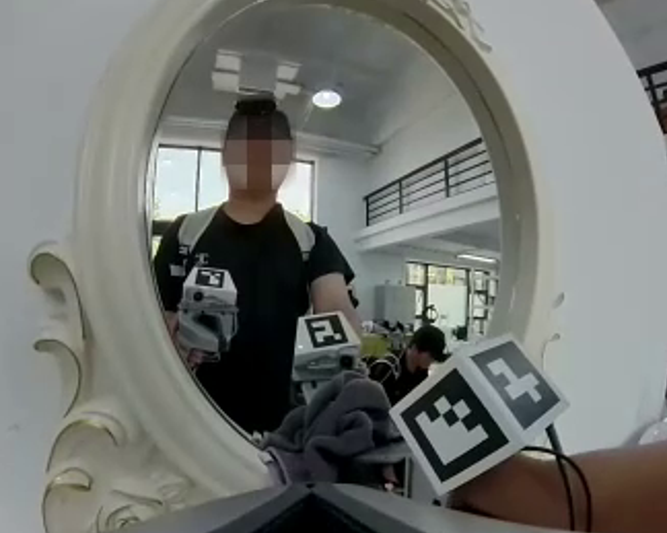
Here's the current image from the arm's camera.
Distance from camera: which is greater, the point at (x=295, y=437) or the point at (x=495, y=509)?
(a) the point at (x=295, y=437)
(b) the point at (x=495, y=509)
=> (a) the point at (x=295, y=437)
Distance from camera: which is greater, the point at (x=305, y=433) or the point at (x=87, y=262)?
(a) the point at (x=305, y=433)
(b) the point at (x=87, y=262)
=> (a) the point at (x=305, y=433)
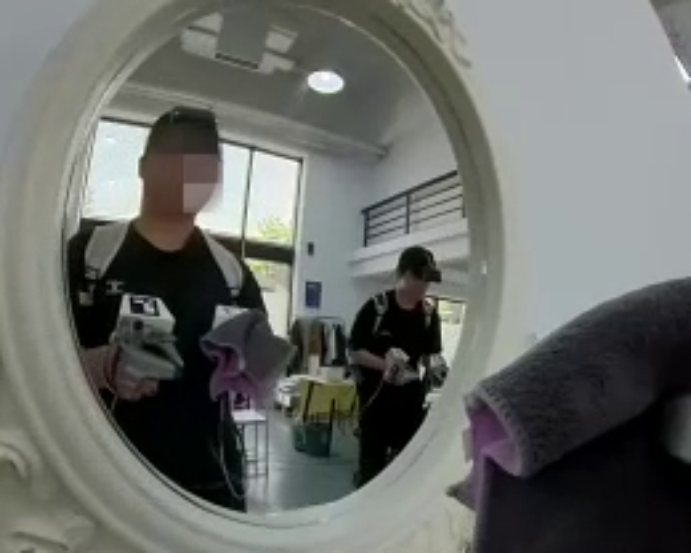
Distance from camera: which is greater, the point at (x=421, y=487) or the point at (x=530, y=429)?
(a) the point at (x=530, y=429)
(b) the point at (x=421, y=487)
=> (b) the point at (x=421, y=487)
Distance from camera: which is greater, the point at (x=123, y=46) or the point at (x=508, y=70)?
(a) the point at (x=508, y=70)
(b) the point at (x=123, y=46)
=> (a) the point at (x=508, y=70)
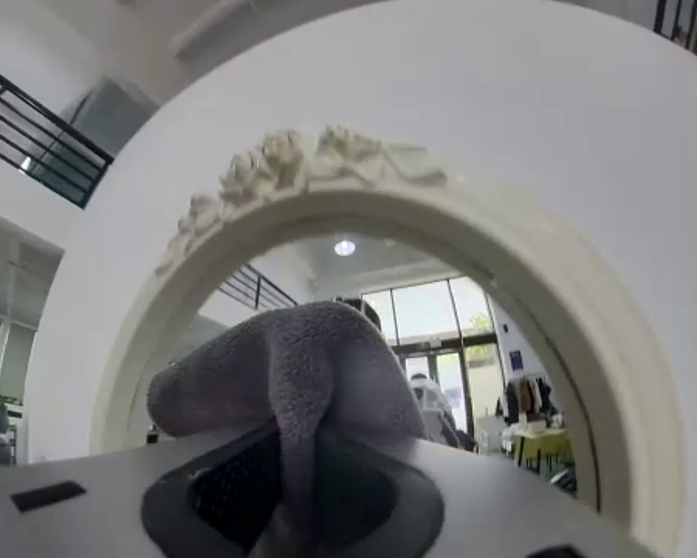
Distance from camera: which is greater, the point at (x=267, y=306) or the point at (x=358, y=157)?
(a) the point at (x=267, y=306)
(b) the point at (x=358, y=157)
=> (a) the point at (x=267, y=306)
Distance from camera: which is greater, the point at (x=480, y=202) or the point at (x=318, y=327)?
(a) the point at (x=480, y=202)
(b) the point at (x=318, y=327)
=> (a) the point at (x=480, y=202)
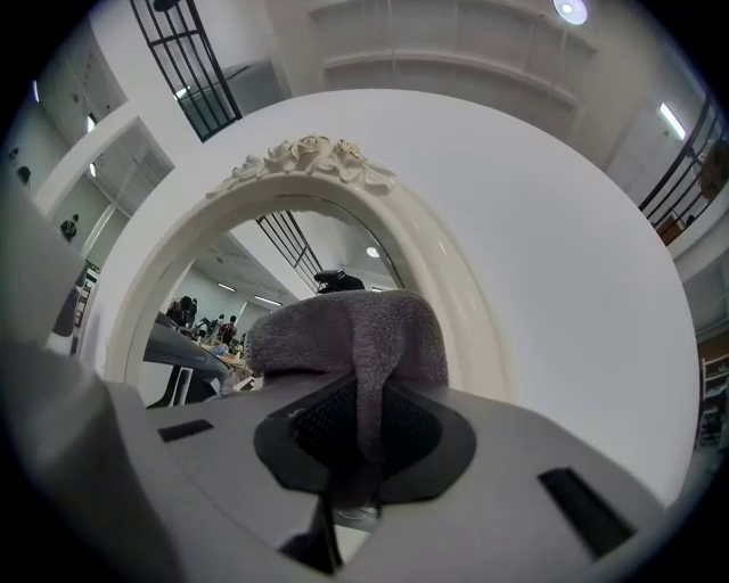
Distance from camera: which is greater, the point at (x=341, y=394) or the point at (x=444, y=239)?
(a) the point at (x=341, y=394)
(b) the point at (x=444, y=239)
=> (b) the point at (x=444, y=239)
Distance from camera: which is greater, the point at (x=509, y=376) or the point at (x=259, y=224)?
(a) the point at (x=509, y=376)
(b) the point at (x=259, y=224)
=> (b) the point at (x=259, y=224)
